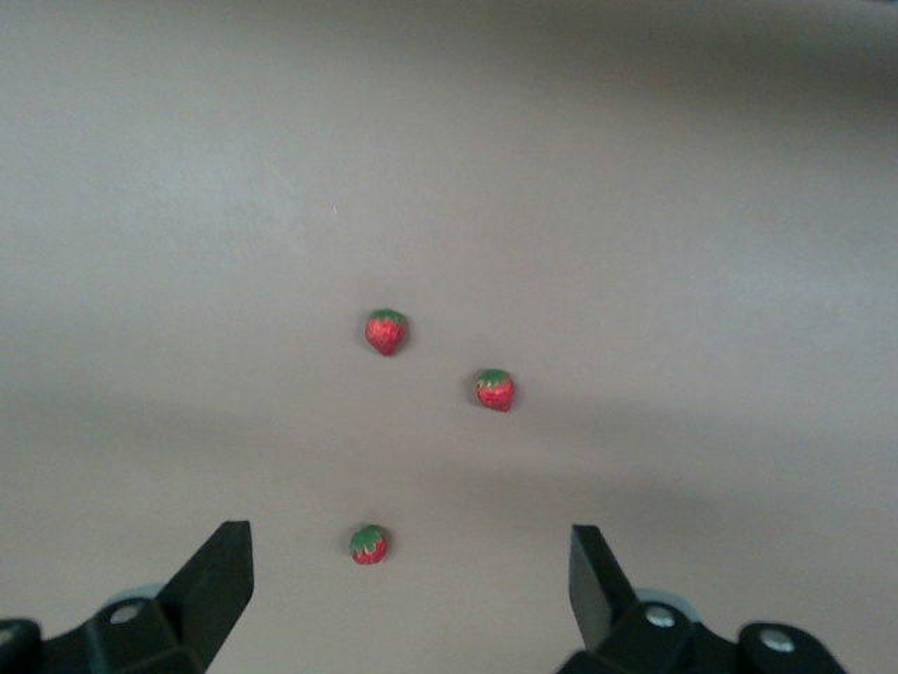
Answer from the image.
Determine the left-right offset of the toy strawberry at (369, 541) from the fingertips. Report lengths in meters. -> 0.056 meters left
Would a 0.5 meters advance of the TCP along its approach vector fall short of the toy strawberry at (369, 541)? Return a boolean. -> false
Self-check: in my camera frame, up or down to aim at the toy strawberry at (369, 541)? -> down
